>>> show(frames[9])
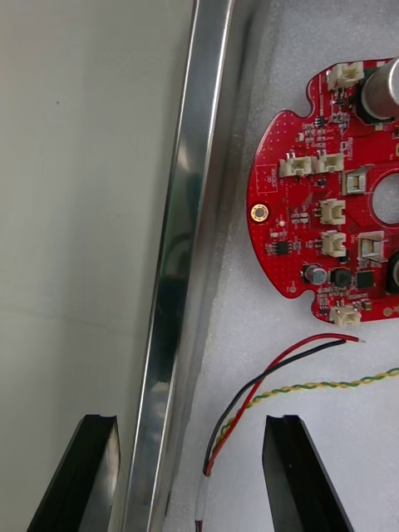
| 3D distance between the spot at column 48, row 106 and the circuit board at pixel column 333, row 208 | 11.4 cm |
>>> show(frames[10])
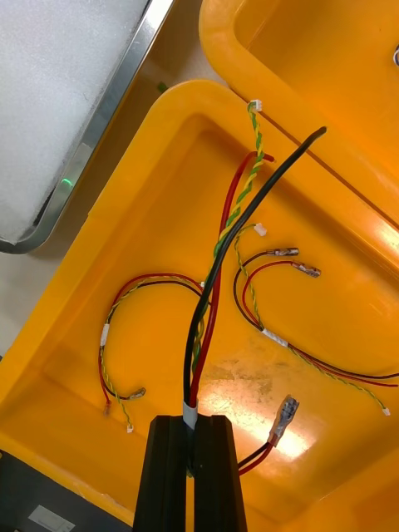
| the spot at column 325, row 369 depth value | 26.9 cm |
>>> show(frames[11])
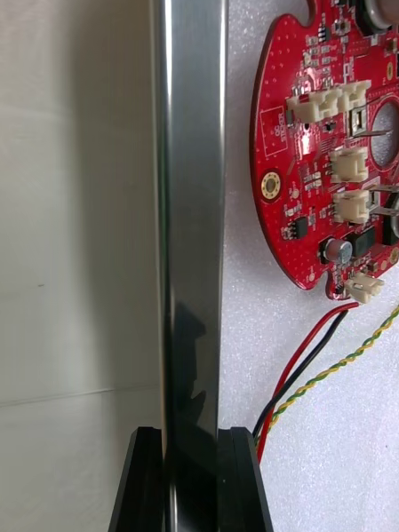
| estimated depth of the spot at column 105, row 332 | 12.7 cm |
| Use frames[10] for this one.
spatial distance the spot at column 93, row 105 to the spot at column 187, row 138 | 7.6 cm |
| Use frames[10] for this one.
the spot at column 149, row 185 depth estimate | 18.0 cm |
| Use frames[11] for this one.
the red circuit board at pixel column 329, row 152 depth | 13.2 cm |
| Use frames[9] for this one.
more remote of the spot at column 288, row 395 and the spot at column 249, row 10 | the spot at column 288, row 395 |
